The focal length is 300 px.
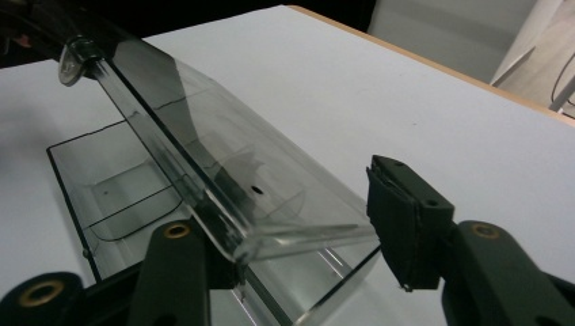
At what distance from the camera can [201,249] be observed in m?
0.06

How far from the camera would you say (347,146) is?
0.27m

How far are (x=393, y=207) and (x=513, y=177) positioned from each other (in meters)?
0.24

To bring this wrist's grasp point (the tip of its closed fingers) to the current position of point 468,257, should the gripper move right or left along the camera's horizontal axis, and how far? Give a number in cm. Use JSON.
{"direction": "right", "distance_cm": 2.9}

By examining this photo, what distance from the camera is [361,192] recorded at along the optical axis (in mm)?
232

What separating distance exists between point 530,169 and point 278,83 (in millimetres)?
260

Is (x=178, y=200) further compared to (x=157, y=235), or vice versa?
(x=178, y=200)

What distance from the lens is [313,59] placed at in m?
0.39

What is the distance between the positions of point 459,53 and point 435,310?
1.65 m

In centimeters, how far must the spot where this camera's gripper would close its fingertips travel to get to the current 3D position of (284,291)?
9.5

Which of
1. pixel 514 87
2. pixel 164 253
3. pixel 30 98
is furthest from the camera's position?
pixel 514 87

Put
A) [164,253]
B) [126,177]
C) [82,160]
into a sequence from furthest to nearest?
1. [126,177]
2. [82,160]
3. [164,253]

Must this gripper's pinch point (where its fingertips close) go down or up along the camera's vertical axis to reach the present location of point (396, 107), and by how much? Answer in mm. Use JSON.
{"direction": "up", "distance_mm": 65}

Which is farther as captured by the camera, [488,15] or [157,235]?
[488,15]

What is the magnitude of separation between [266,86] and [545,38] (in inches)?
109.78

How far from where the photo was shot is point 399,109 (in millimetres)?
316

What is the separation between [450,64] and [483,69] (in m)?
0.15

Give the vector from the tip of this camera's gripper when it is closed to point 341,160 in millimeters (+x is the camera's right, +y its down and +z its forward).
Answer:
(38, -8, 144)

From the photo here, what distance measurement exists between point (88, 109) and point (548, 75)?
7.796 feet

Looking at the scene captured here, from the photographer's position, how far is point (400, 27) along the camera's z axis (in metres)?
1.59

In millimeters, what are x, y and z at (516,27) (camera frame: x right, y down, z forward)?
(1009, -593, 1290)

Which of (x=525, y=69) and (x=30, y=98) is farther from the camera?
(x=525, y=69)

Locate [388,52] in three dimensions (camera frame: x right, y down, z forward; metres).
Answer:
(0.144, -0.156, 0.415)

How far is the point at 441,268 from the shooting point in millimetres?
74

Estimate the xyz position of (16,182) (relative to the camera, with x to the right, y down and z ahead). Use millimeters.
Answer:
(-208, 15, 225)

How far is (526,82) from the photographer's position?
67.57 inches

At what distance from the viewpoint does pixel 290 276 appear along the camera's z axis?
0.596 feet
